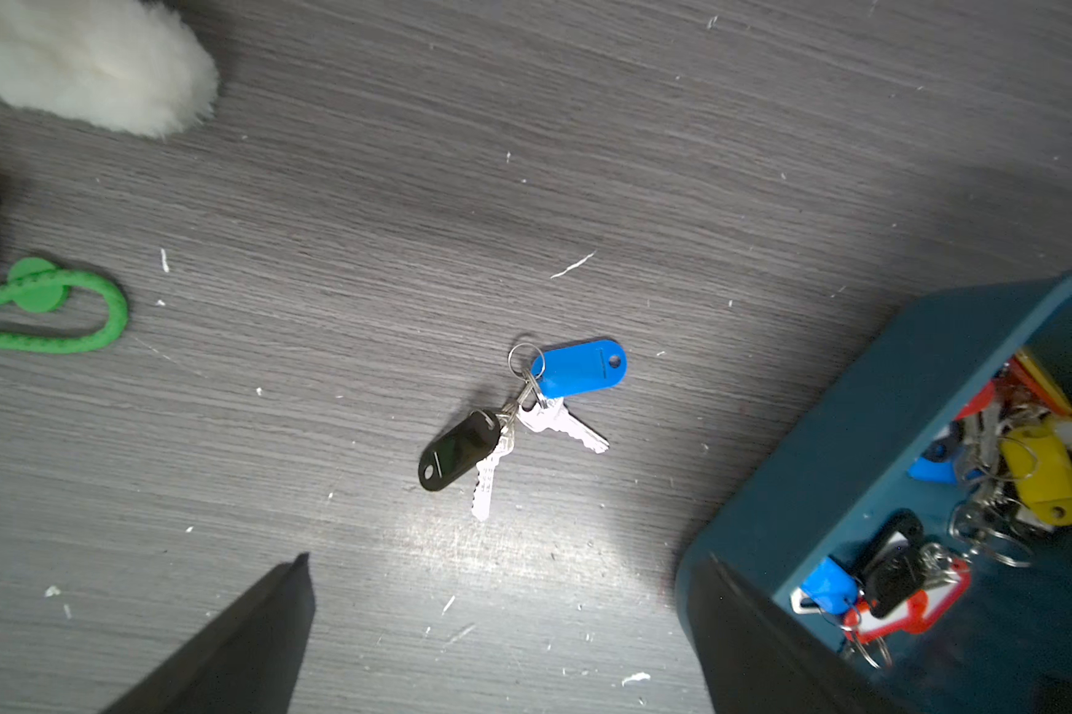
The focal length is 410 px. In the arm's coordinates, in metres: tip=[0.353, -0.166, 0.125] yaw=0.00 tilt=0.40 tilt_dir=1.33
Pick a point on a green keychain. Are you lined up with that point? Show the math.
Green keychain: pixel (20, 320)
Spot straight below the gripper: (470, 458)
Offset right in the picture ≈ -0.200 m
Offset up in the picture ≈ 0.058 m
Picture right, in the arm's axes = (cos(yaw), sin(yaw)) = (cos(0.00), sin(0.00)) = (1.000, 0.000)
Picture up, in the arm's axes = (-sin(yaw), cos(yaw)) = (0.000, 1.000)
Move = offset right × picture right + offset up × picture up = -0.200 × (1.000, 0.000) + 0.058 × (0.000, 1.000) = (-0.200, 0.058) m
Goal = tip + move = (0.353, -0.166) + (-0.200, 0.058) = (0.153, -0.108) m
Distance to move = √((-0.200)² + 0.058²) = 0.208 m
Lined up (within 0.02 m)? 0.208 ≥ 0.02, so no
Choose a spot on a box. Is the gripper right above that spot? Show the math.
Box: pixel (850, 433)
Spot straight below the gripper: (470, 458)
Offset right in the picture ≈ 0.169 m
Offset up in the picture ≈ 0.011 m
Picture right, in the arm's axes = (cos(yaw), sin(yaw)) = (cos(0.00), sin(0.00)) = (1.000, 0.000)
Picture up, in the arm's axes = (-sin(yaw), cos(yaw)) = (0.000, 1.000)
Move = offset right × picture right + offset up × picture up = 0.169 × (1.000, 0.000) + 0.011 × (0.000, 1.000) = (0.169, 0.011) m
Goal = tip + move = (0.353, -0.166) + (0.169, 0.011) = (0.522, -0.155) m
Distance to move = √(0.169² + 0.011²) = 0.169 m
Lined up (within 0.02 m)? 0.169 ≥ 0.02, so no
